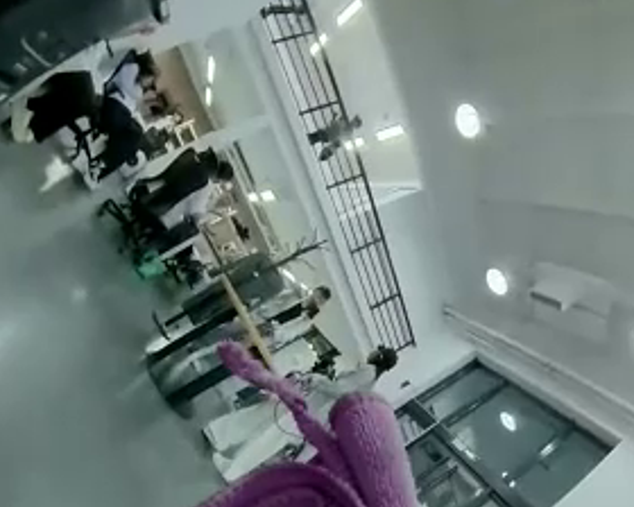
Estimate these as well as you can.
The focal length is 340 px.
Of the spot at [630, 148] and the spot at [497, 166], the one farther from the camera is the spot at [497, 166].
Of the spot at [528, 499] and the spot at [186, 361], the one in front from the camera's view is the spot at [186, 361].
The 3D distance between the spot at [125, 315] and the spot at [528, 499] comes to 5.19 meters.
